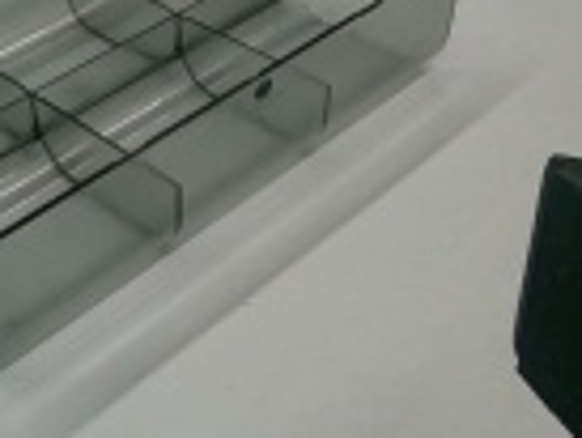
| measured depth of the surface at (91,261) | 0.224 m. |
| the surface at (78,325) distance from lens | 0.232 m. |
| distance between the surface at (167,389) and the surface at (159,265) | 0.042 m. |
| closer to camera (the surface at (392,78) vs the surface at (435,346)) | The surface at (435,346). |
